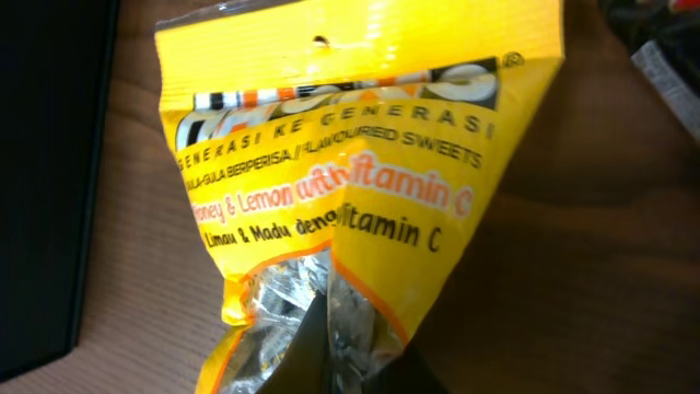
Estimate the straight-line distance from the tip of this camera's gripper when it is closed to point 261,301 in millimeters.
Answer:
30

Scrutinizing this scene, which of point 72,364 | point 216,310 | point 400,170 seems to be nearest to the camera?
point 400,170

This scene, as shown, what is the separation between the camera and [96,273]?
0.165 m

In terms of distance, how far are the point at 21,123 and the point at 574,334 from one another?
0.673 feet

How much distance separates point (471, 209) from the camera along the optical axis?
0.086 metres

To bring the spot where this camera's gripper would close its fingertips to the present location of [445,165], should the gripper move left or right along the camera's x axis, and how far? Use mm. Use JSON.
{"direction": "right", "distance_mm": 24}

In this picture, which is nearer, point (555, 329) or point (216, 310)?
point (555, 329)

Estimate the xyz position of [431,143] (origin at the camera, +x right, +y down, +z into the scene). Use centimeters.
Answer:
(2.1, -1.2, 8.6)

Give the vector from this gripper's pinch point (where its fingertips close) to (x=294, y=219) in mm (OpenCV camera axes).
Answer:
(-14, -28, 3)

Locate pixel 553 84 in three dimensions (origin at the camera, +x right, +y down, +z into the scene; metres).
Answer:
(0.061, -0.032, 0.103)

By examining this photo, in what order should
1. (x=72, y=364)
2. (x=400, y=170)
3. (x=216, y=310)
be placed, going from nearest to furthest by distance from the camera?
1. (x=400, y=170)
2. (x=216, y=310)
3. (x=72, y=364)

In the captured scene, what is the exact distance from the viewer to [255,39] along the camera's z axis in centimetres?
11.7

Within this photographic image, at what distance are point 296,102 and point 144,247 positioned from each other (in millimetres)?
100

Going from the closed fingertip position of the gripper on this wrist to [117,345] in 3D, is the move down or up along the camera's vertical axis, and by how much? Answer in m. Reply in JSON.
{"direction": "down", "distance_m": 0.034}

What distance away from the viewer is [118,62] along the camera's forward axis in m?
0.161

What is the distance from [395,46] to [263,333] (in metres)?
0.096

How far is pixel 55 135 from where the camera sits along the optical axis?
14.7cm

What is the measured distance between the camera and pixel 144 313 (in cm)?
15.5

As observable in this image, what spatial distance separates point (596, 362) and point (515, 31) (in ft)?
0.312

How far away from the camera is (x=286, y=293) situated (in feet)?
0.344

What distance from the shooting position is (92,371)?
166mm

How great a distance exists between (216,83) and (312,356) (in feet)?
0.326

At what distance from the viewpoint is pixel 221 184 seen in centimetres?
10.9

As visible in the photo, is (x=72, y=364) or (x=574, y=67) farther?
(x=72, y=364)

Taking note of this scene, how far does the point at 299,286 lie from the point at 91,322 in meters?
0.130

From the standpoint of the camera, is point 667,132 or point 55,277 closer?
point 667,132

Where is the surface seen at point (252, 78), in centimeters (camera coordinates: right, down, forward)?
(-3.2, -4.0, 12.1)
